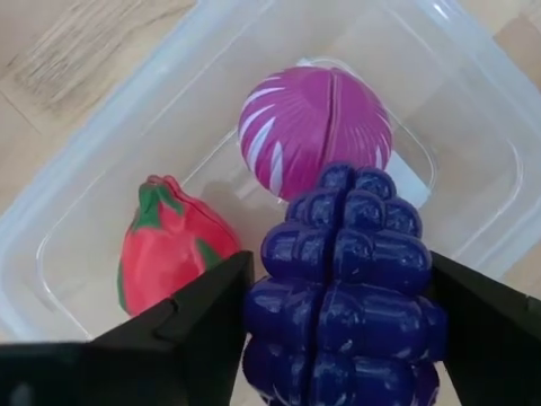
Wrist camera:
At which pixel can you see a magenta ball, and how far away, in cm?
<313, 122>, 11.1cm
Check whether the camera can see a red strawberry.
yep
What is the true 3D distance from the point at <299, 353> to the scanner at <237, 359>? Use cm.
This photo doesn't show any scanner.
